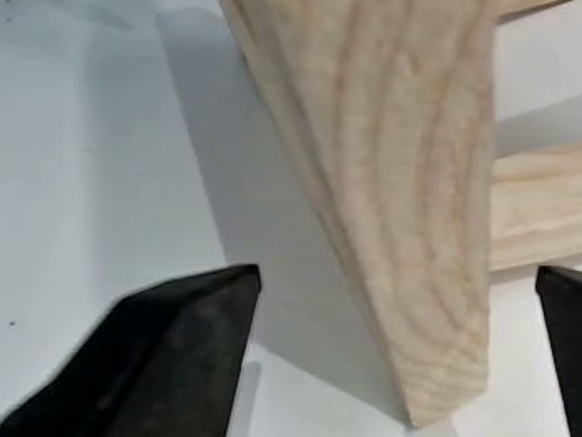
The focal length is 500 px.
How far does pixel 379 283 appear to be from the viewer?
92 millimetres

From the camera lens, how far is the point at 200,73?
292mm

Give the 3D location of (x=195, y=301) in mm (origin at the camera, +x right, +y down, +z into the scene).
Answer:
(-14, 13, 78)

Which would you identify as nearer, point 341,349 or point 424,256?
point 424,256

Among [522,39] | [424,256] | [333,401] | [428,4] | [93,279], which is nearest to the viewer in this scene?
[428,4]

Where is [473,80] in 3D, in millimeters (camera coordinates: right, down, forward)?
(26, -20, 71)

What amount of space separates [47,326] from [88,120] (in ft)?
0.399

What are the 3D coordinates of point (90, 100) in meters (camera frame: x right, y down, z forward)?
(-0.099, -0.059, 0.285)

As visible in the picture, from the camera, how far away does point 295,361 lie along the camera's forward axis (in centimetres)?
16.0

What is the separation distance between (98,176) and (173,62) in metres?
0.095

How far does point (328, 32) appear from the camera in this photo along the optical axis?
6.3 centimetres

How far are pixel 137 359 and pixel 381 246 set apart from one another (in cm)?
4.2

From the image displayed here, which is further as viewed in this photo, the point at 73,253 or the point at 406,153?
the point at 73,253

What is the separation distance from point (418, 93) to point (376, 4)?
0.045 ft

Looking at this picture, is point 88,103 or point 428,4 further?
point 88,103

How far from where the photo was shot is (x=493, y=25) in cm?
6.6

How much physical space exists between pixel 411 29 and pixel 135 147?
0.206 meters

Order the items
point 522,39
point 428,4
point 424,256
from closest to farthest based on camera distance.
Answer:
point 428,4
point 424,256
point 522,39

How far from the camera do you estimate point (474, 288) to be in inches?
4.00

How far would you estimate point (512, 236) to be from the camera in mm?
152

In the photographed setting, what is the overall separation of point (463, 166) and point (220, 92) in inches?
8.40

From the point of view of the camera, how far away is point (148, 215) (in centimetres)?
21.9

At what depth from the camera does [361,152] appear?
7.4cm
